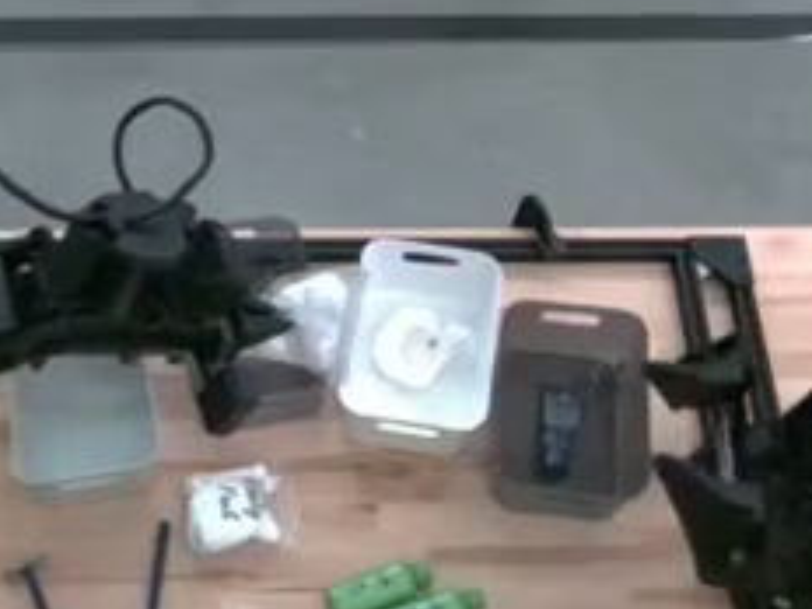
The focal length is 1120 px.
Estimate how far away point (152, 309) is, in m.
0.799
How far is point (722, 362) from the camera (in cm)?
80.1
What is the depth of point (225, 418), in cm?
81.1
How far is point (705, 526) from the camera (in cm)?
76.3
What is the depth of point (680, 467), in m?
0.737
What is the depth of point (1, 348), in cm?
73.6
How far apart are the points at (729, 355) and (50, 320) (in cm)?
48.3
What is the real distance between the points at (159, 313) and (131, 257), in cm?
9.1
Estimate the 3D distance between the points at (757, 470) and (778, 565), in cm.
8.2
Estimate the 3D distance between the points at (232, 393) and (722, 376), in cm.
35.0
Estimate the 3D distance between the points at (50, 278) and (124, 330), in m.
0.071
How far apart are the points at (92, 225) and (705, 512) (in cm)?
45.7
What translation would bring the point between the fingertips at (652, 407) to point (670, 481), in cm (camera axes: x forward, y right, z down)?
-1.1, 0.8, 4.9
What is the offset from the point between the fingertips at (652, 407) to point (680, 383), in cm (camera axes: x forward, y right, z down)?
3.8, 3.4, -1.7
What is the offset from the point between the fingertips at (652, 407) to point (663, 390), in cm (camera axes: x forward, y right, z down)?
4.6, 2.4, -1.3
